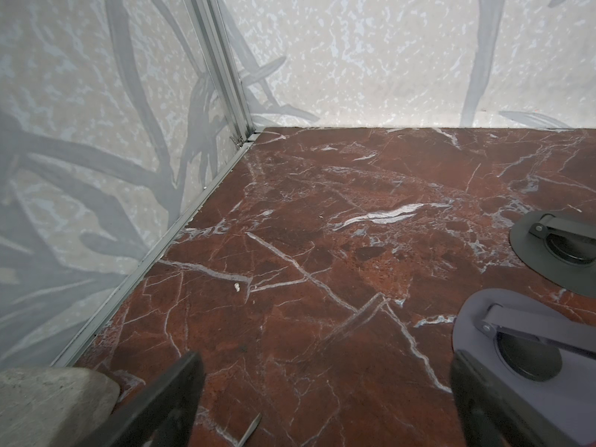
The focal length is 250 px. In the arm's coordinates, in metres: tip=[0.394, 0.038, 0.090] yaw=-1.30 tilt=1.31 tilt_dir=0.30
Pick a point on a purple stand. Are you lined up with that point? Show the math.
Purple stand: at (574, 399)
Spot straight below the gripper: (339, 424)
Offset right in the picture ≈ 0.136 m
Offset up in the picture ≈ 0.006 m
Picture right, in the arm's axes = (cos(yaw), sin(yaw)) = (cos(-1.30), sin(-1.30)) = (0.267, -0.964)
Picture up, in the arm's axes = (-sin(yaw), cos(yaw)) = (0.964, 0.267)
Move = offset right · picture right + offset up · picture up = 0.136 · (0.267, -0.964) + 0.006 · (0.964, 0.267) = (0.042, -0.130) m
New position = tip + move = (0.394, 0.038) + (0.042, -0.130) = (0.436, -0.092) m
Distance to move = √(0.042² + (-0.130)²) = 0.137 m
Lined up (within 0.02 m)? 0.137 ≥ 0.02, so no
